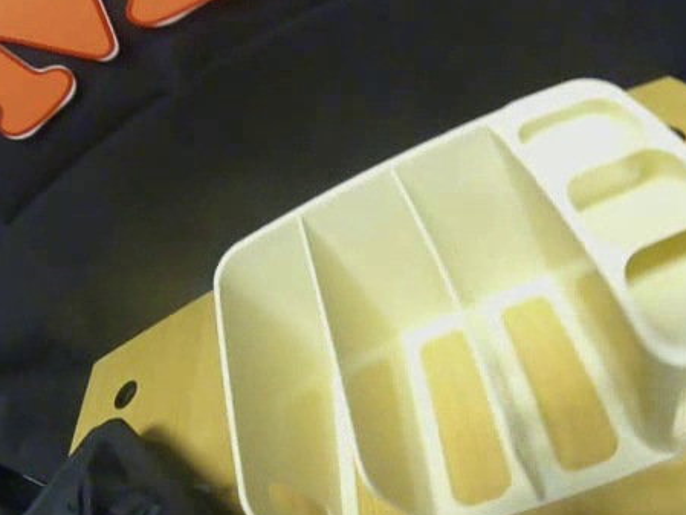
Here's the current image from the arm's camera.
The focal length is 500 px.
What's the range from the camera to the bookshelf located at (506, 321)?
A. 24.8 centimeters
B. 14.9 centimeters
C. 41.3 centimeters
C
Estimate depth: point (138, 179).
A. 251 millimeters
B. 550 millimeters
B
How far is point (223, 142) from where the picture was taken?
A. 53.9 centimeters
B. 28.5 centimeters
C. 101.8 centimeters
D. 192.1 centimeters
A
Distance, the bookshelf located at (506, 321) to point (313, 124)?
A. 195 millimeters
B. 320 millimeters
B
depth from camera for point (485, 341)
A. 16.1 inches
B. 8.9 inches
A
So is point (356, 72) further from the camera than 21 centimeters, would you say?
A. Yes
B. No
A
